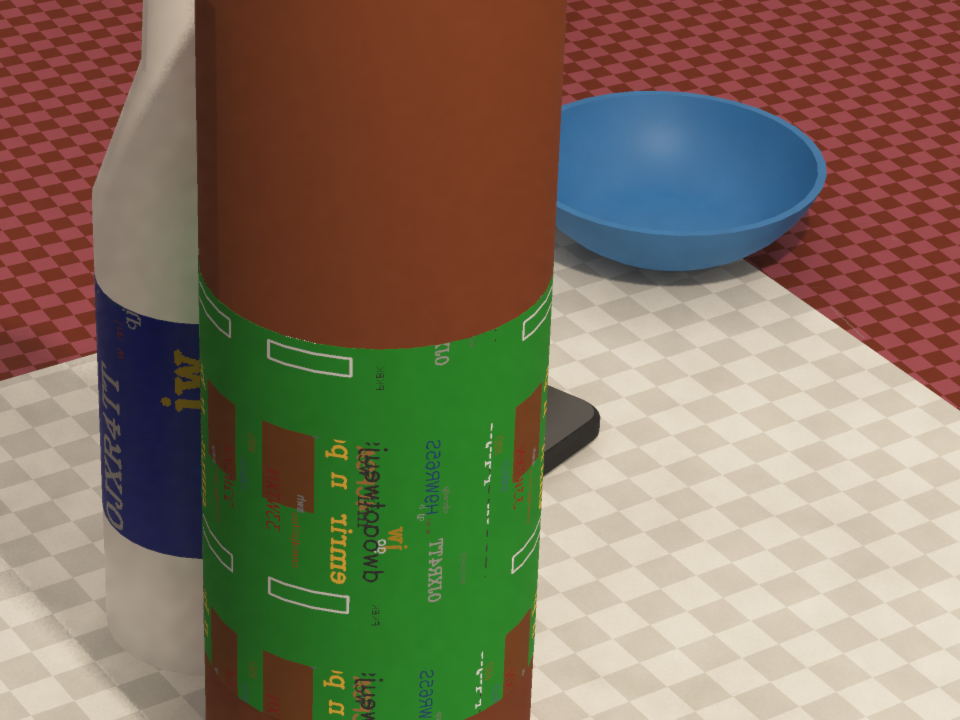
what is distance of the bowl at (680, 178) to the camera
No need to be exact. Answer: 114 cm
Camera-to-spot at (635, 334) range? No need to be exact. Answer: 106 cm
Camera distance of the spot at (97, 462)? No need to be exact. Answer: 98 cm
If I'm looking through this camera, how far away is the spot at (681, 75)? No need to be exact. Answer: 123 cm
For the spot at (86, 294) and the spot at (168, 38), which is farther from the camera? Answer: the spot at (86, 294)
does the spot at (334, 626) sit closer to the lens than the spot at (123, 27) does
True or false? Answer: true
